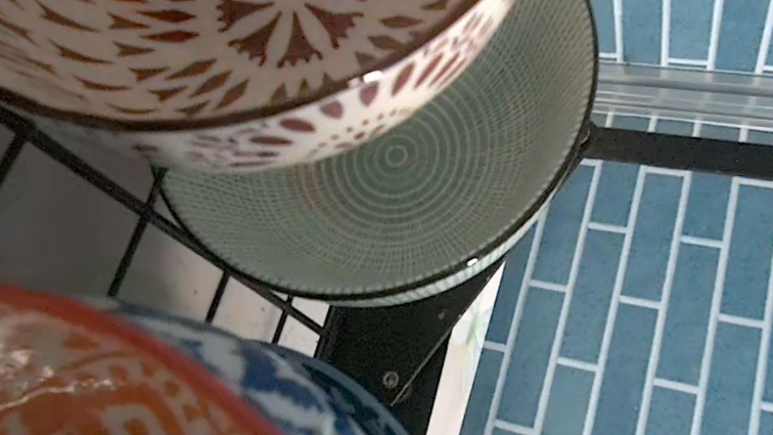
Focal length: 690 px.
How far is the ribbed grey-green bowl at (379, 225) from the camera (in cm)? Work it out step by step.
Physical size ≈ 9.7 cm
Opposite edges: (241, 273), (596, 56)
Size in pixels = √((596 − 241)² + (273 − 56)²) = 416 px
Distance from the camera = focal length × physical size ÷ size in pixels = 690 × 9.7 ÷ 416 = 16.1 cm
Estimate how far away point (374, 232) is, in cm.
16.8
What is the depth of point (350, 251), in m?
0.166
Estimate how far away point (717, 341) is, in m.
0.571
